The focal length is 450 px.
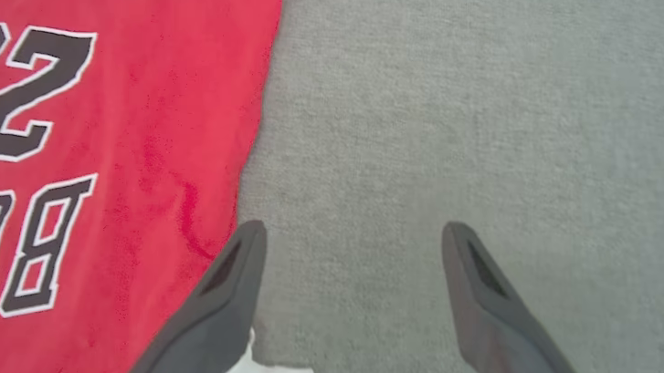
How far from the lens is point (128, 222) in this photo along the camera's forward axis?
21.7cm

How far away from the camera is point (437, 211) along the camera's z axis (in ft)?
0.699

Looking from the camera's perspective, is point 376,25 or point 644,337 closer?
point 644,337

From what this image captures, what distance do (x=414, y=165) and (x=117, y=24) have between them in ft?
0.611

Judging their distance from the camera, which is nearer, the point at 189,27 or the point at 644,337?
the point at 644,337

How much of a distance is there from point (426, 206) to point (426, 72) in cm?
7.4

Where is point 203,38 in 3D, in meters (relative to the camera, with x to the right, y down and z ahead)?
(-0.072, -0.082, 0.247)

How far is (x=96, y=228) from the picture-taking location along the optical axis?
218 mm

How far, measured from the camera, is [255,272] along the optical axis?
0.321ft

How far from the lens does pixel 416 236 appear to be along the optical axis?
21.0 centimetres

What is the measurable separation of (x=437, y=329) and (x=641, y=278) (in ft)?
0.324

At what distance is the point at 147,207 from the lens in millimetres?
219

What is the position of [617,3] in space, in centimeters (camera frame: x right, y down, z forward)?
(17.2, -11.0, 25.6)

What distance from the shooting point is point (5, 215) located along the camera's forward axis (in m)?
0.222

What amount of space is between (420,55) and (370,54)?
27mm

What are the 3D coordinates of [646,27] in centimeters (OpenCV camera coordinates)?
(18.5, -9.3, 25.0)

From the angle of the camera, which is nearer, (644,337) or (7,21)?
(644,337)

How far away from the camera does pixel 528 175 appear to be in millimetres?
219

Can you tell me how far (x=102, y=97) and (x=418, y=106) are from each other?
0.166 m

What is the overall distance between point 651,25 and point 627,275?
153 millimetres

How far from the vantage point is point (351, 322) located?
201 mm
